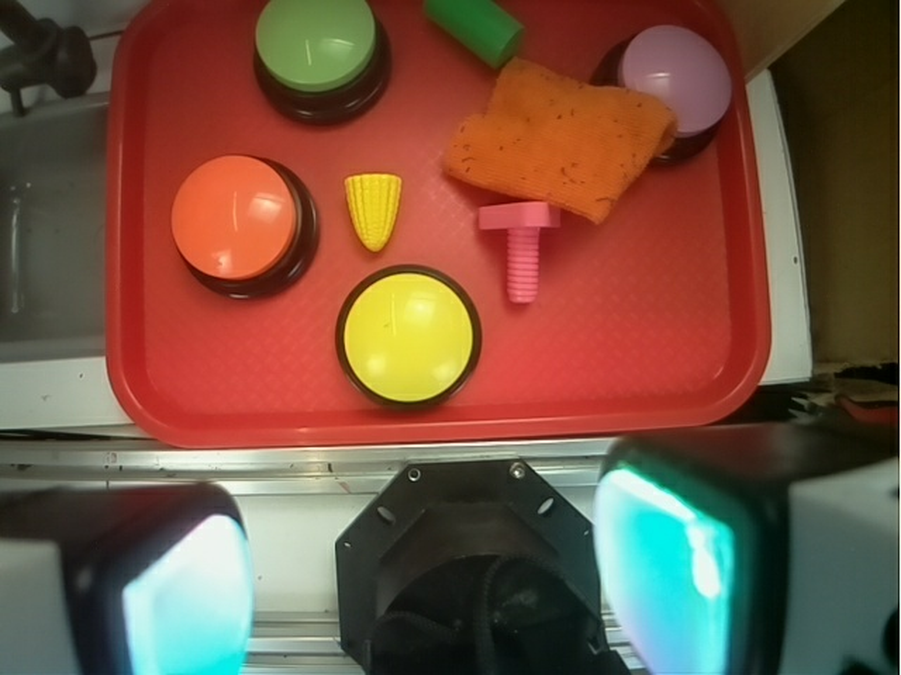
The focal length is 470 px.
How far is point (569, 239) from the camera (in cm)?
29.1
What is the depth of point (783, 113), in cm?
30.2
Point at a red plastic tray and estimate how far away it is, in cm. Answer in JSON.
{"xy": [662, 364], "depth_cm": 29.2}
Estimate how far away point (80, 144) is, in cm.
28.8
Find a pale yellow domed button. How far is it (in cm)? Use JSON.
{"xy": [410, 335], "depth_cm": 25.3}
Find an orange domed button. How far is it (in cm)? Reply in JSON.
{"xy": [240, 221], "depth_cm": 25.7}
